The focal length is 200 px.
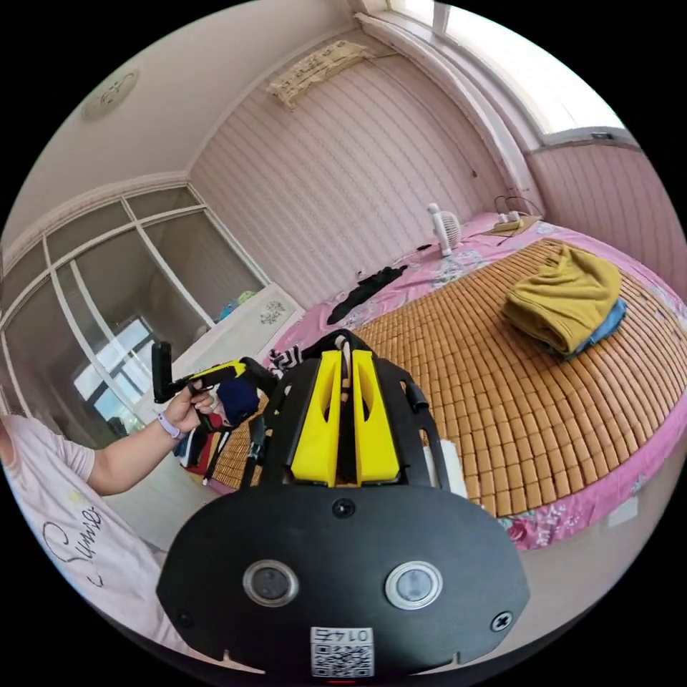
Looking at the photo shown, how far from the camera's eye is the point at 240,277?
2.325m

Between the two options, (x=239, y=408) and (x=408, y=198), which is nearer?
(x=239, y=408)

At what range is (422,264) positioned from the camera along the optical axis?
1309 mm

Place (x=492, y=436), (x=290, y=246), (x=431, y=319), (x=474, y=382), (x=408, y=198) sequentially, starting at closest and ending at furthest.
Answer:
(x=492, y=436)
(x=474, y=382)
(x=431, y=319)
(x=408, y=198)
(x=290, y=246)

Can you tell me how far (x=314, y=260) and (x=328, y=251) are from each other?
0.199 m

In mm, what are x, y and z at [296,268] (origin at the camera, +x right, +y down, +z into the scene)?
(-592, -1018, 2311)

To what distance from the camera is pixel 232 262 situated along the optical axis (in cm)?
226.2

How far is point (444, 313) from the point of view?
29.20 inches

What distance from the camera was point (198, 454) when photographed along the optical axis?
0.892 m

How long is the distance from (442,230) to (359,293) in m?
0.772

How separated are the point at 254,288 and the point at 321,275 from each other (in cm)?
92.7

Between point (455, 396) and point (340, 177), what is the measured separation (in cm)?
221.0

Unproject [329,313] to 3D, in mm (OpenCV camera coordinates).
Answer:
(-136, -332, 1785)

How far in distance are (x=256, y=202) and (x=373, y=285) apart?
180.5 centimetres

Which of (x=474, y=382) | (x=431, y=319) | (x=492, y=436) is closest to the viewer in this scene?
(x=492, y=436)

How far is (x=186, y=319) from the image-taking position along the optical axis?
64.47 inches

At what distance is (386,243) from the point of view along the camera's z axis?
193.1 cm

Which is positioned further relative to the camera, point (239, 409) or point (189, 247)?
point (189, 247)

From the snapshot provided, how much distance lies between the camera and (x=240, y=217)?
199.0cm

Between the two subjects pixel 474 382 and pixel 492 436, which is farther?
pixel 474 382

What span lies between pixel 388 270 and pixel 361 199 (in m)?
0.882

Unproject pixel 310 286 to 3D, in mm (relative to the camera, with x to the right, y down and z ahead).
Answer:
(-425, -808, 2436)

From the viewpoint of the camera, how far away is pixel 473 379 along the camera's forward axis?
45.1 cm
